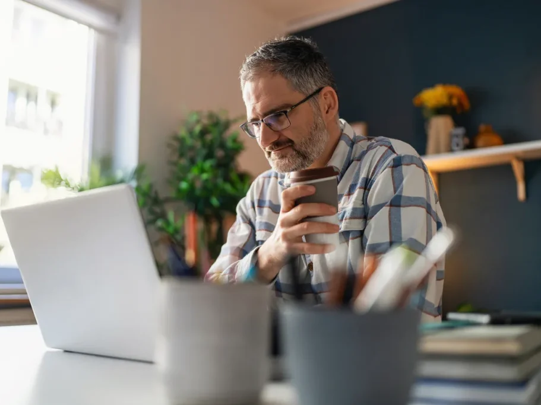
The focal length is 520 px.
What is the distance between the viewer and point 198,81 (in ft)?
10.3

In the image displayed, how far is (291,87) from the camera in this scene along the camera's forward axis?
1.50m

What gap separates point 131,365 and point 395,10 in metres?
3.12

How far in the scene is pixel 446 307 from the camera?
9.53 feet

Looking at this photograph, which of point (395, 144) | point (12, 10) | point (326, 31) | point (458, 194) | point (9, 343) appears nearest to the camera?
point (9, 343)

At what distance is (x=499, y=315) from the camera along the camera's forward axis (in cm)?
55

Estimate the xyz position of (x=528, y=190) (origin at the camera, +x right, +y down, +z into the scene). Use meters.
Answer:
(1.33, -0.06, 2.69)

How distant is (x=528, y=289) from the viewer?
105 inches

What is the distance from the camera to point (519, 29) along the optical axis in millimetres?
2830

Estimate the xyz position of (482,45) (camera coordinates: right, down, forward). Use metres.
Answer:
(1.20, -0.89, 2.94)

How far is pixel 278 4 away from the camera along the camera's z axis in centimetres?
361

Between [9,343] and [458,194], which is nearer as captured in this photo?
[9,343]

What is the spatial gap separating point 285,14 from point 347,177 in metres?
2.72

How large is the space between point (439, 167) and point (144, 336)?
2455 mm

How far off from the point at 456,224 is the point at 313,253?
7.30 feet

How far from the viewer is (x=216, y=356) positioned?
395 millimetres

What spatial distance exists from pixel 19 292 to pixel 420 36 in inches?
104

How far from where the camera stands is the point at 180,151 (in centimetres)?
275

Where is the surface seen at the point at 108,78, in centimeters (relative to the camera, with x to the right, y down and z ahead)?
(-89, -69, 286)

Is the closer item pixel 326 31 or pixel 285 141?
pixel 285 141

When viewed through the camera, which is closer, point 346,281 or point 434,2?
point 346,281

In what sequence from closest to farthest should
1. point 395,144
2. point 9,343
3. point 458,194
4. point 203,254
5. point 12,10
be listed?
point 203,254 → point 9,343 → point 395,144 → point 12,10 → point 458,194

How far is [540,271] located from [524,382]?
249cm
